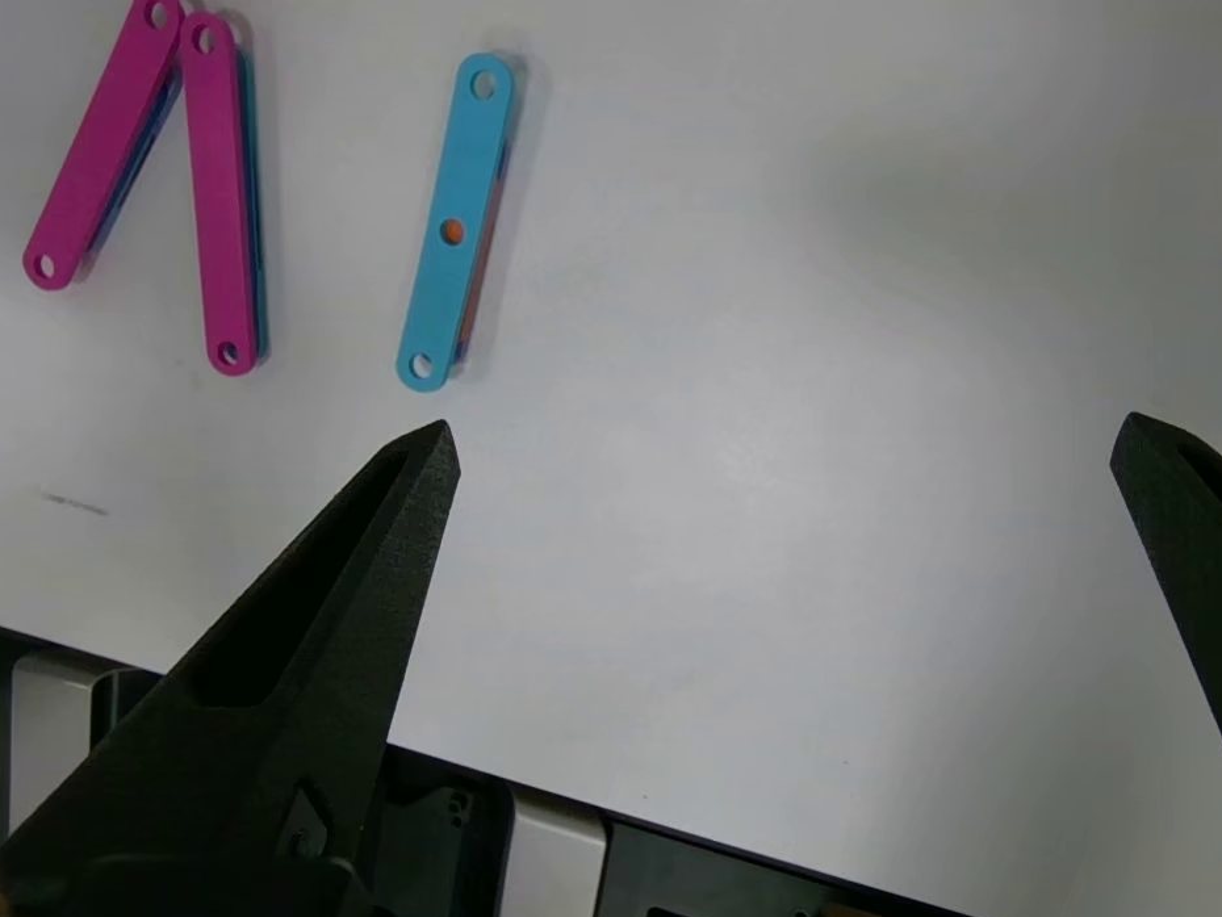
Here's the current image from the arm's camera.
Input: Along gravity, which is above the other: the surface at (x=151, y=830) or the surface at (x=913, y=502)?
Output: Of the surface at (x=151, y=830) and the surface at (x=913, y=502), the surface at (x=151, y=830) is higher.
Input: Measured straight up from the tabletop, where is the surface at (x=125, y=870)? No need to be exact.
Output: Measured up from the tabletop, the surface at (x=125, y=870) is at 10 inches.
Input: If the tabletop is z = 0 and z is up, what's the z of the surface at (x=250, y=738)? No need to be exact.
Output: Relative to the tabletop, the height of the surface at (x=250, y=738) is 10 inches.
